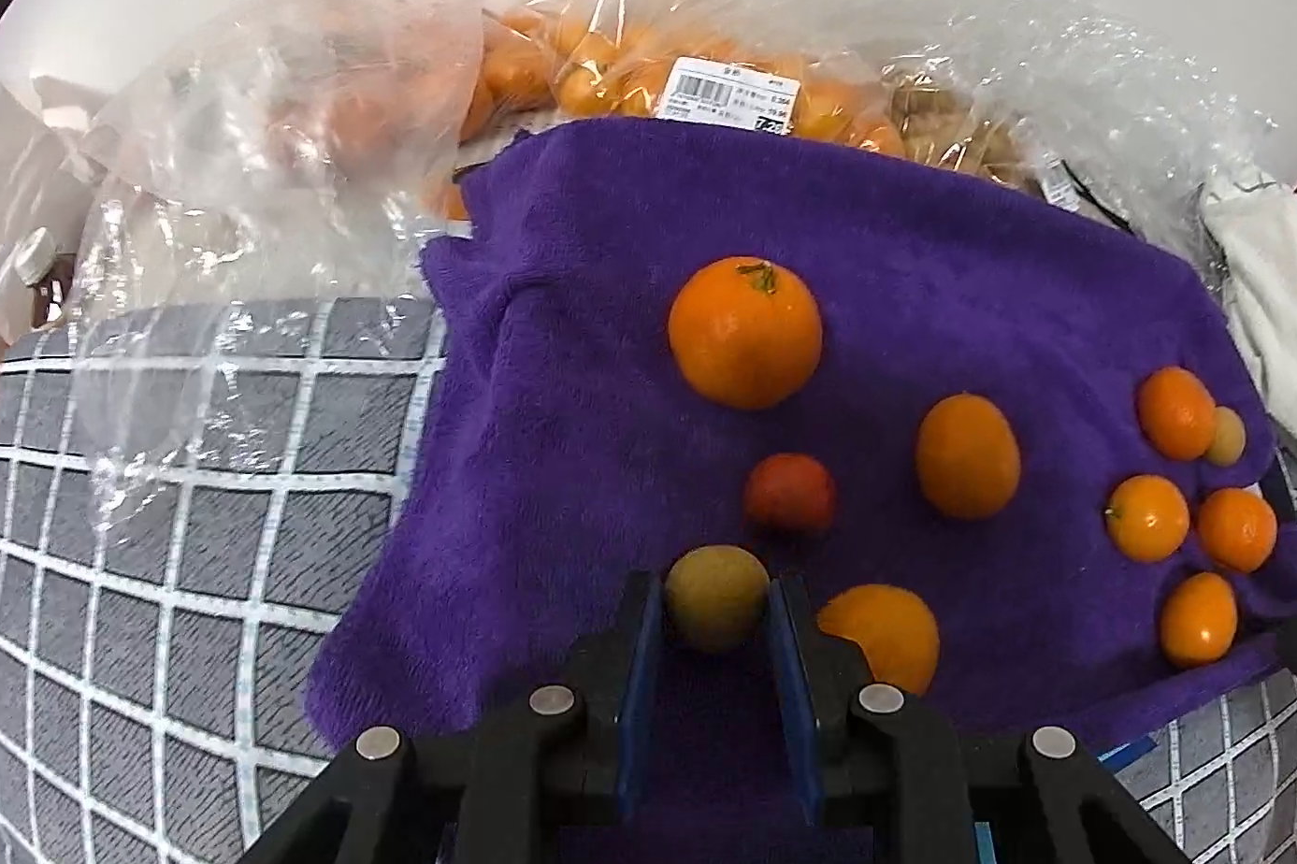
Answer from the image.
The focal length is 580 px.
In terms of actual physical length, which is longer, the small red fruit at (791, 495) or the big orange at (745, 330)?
the big orange
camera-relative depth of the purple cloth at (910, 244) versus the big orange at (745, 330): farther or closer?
farther
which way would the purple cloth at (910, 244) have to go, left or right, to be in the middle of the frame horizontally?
left
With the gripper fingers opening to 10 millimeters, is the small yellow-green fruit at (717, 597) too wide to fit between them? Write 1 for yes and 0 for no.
1
